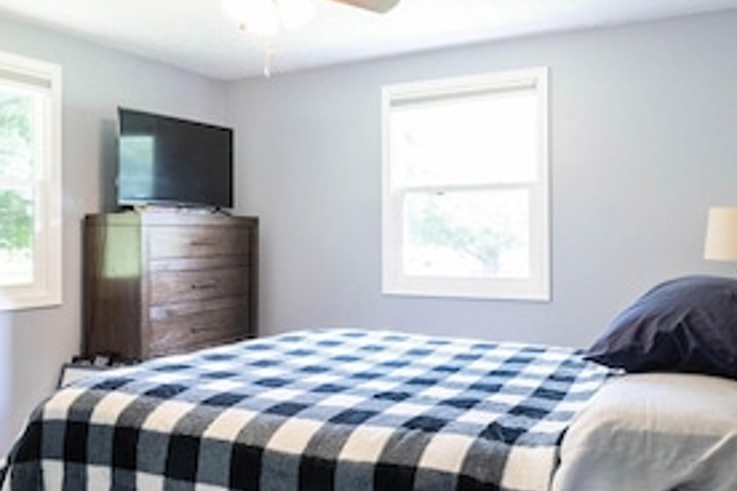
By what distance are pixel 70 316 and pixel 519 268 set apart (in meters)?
2.59

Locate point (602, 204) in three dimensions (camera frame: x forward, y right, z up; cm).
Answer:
(352, 128, 23)

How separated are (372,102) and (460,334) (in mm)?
1574

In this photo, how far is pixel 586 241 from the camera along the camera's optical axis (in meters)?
3.57

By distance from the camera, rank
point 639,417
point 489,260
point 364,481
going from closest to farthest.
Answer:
point 639,417 < point 364,481 < point 489,260

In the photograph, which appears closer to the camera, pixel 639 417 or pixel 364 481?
pixel 639 417

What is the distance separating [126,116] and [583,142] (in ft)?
8.41

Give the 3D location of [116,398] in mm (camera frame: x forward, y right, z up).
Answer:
(1983, -738, -451)

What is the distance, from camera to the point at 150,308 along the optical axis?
3.70 m

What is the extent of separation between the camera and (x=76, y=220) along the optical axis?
3.84m

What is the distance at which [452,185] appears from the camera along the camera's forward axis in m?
4.00

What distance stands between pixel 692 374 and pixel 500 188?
2.37m

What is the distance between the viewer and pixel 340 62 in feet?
14.0

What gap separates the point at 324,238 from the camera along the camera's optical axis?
441 cm

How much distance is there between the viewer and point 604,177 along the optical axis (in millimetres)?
3516

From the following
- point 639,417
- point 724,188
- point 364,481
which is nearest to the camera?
point 639,417

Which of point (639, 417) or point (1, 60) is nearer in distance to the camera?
point (639, 417)

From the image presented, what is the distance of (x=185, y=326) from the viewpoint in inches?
156

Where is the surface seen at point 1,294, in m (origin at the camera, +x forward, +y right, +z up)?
(3.49, -1.89, -0.25)

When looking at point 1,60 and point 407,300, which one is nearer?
point 1,60

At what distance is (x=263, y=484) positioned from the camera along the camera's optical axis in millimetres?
1658

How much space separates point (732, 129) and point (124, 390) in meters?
3.01

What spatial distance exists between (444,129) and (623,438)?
9.85ft
